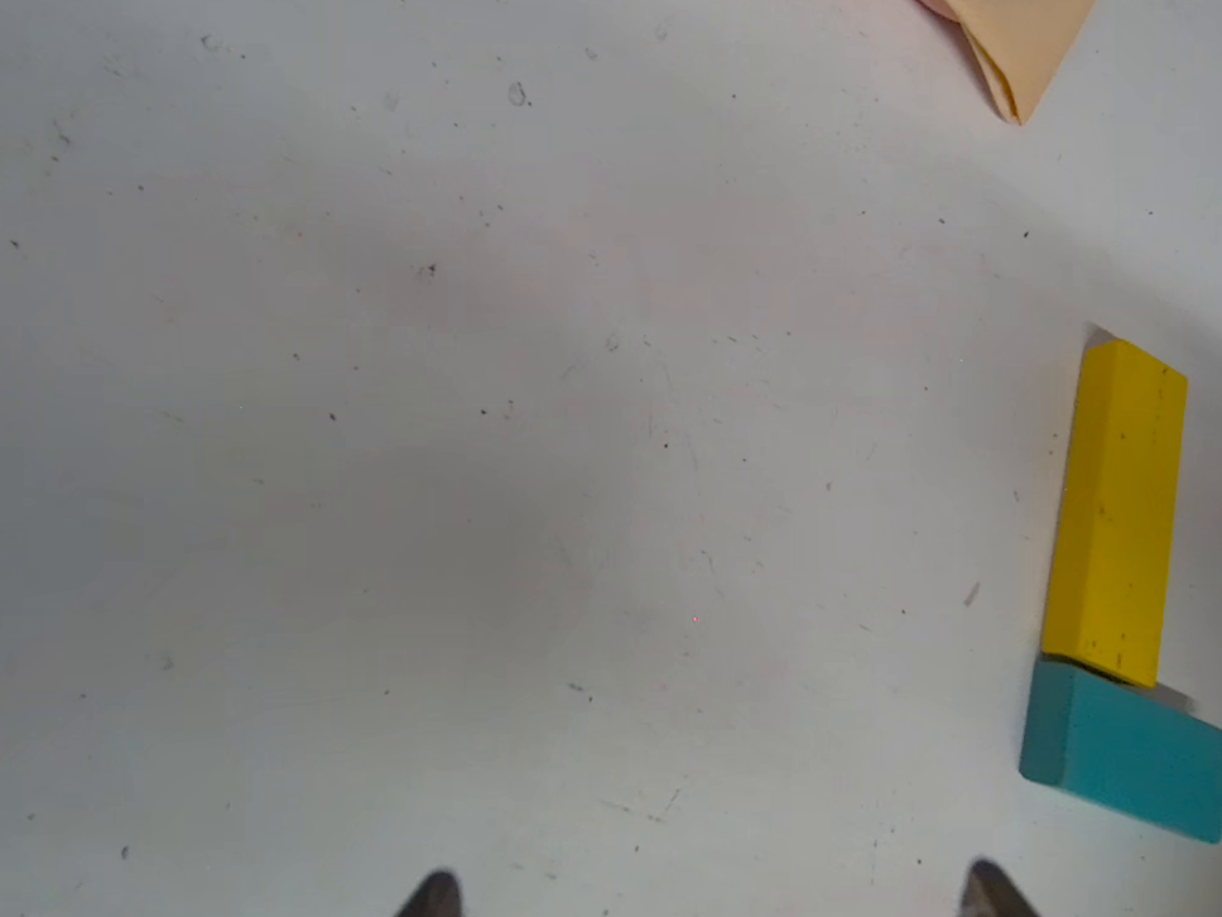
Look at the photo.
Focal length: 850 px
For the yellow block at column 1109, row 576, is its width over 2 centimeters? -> yes
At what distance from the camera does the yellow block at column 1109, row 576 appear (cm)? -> approx. 23.5 centimeters
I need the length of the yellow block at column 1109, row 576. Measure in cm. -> approx. 9.1 centimeters
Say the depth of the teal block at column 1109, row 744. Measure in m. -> approx. 0.222 meters
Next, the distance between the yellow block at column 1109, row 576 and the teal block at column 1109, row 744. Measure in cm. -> approx. 4.1 centimeters
